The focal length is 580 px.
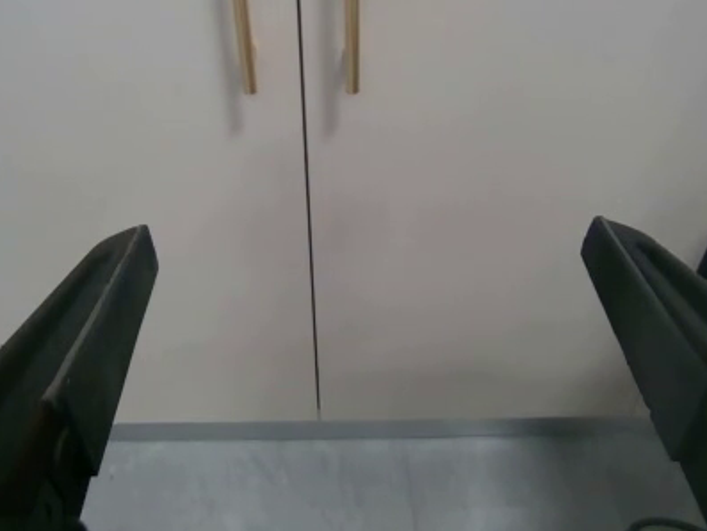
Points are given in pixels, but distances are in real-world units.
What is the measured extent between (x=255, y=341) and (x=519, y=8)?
1.434ft

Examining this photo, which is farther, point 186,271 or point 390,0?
point 186,271

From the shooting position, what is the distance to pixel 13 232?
556 mm

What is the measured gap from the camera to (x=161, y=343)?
66.7 centimetres

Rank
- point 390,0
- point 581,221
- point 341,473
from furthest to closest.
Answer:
point 341,473
point 581,221
point 390,0

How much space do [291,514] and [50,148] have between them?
1.845ft

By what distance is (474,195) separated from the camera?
565 millimetres

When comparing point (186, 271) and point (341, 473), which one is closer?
point (186, 271)

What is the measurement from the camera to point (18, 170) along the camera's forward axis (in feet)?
1.691

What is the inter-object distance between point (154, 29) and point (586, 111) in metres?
0.369

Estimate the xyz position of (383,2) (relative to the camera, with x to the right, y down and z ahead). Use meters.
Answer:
(0.023, -0.202, 0.450)

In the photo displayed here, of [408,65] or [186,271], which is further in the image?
[186,271]

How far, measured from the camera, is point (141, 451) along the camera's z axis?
0.854 m

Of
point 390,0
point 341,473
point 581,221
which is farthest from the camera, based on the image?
point 341,473

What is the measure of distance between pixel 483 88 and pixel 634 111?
0.456 feet

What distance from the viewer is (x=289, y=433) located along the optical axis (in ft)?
2.857

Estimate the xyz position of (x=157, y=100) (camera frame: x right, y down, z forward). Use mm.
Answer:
(-166, -139, 485)

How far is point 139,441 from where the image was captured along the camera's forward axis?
0.865m

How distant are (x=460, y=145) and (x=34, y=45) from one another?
14.32 inches

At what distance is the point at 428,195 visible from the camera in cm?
56.2

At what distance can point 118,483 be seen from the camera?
32.11 inches

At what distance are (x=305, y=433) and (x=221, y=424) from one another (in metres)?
0.125

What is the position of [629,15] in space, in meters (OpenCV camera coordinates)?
(0.217, -0.198, 0.467)
